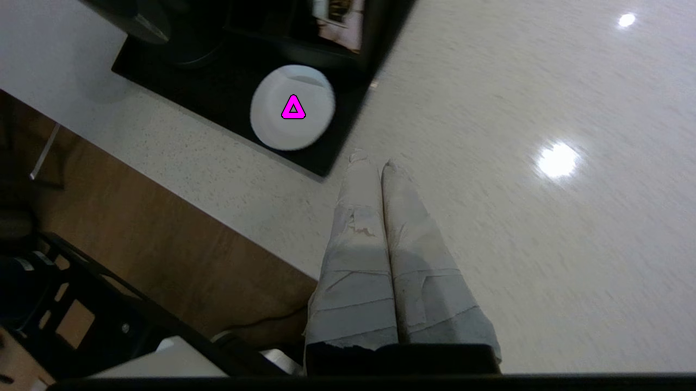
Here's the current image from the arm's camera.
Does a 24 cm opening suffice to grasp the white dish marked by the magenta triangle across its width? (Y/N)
Y.
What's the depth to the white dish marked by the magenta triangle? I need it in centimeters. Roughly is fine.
About 41 cm.
